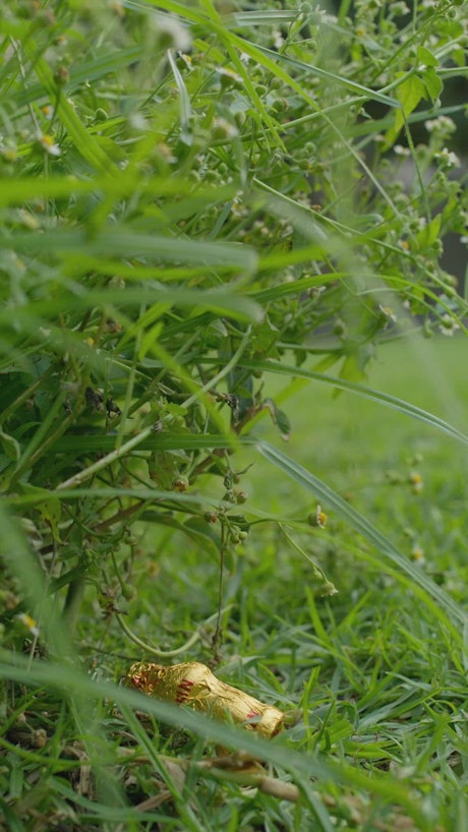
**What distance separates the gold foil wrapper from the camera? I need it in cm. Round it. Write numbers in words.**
sixty-one centimetres

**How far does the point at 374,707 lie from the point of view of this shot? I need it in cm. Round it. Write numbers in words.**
sixty-eight centimetres

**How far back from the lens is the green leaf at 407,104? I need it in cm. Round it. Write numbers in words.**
sixty-four centimetres

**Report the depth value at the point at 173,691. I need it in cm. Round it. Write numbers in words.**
sixty-one centimetres

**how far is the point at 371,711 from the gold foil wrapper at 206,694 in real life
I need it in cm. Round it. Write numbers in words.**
ten centimetres

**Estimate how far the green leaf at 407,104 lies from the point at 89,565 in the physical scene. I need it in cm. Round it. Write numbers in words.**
twenty-four centimetres

